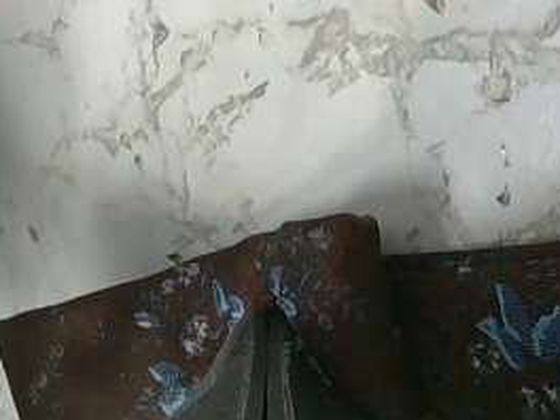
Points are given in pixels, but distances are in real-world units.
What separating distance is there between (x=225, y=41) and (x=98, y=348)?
7.1 cm

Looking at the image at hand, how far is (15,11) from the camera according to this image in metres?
0.197

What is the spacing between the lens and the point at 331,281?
12.7cm

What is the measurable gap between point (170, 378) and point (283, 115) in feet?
0.191

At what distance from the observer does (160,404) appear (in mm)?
167

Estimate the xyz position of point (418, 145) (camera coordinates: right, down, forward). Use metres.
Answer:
(0.021, -0.010, 0.128)

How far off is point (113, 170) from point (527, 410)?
0.359 feet

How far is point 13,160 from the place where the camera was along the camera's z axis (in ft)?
0.731

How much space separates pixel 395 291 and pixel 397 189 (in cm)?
1.6

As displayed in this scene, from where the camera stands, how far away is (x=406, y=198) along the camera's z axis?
0.134m

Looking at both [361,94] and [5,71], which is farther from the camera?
[5,71]

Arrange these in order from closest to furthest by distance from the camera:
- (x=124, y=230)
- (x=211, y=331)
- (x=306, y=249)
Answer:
(x=306, y=249)
(x=211, y=331)
(x=124, y=230)

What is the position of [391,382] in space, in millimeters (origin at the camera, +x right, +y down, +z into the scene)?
(17, 27, 128)

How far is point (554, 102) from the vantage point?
111 millimetres

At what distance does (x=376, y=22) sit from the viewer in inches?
4.99

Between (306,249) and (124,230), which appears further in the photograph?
(124,230)

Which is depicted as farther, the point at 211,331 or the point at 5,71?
the point at 5,71

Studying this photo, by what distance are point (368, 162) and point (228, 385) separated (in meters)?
0.046

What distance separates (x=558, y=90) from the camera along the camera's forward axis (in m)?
0.110

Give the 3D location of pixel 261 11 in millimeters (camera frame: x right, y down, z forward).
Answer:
(-3, -34, 143)

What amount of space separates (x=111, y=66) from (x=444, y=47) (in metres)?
0.084

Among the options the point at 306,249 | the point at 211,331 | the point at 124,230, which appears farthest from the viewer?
the point at 124,230

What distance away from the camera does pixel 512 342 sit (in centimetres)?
11.8
